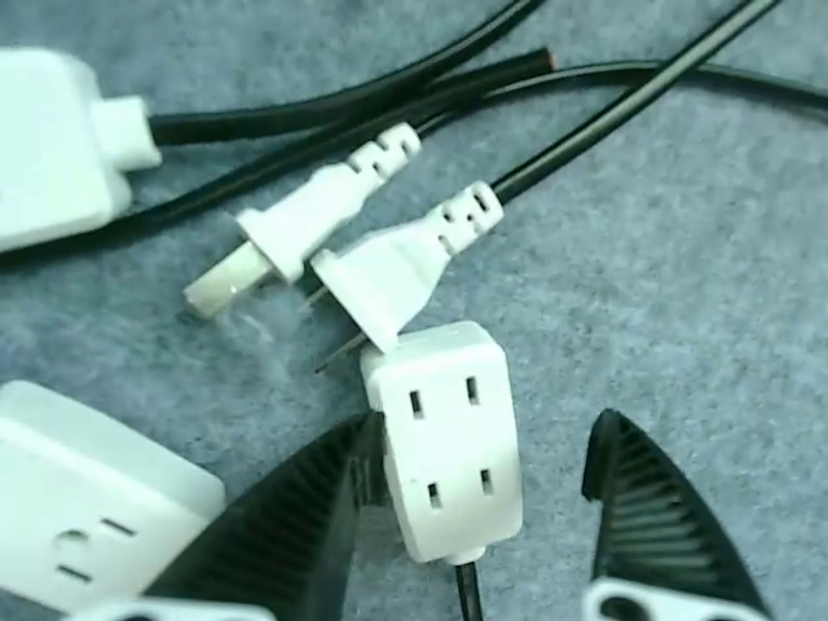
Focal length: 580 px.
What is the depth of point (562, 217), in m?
0.135
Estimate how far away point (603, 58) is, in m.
0.127
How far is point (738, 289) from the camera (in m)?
0.155
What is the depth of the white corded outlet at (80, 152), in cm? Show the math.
Actual size ≈ 2.6 cm
Edges: (80, 61), (80, 232)
Apparent size = 232 - 61 = 171 px
Depth = focal length × actual size / apparent size = 580 × 2.6 / 171 = 8.8 cm
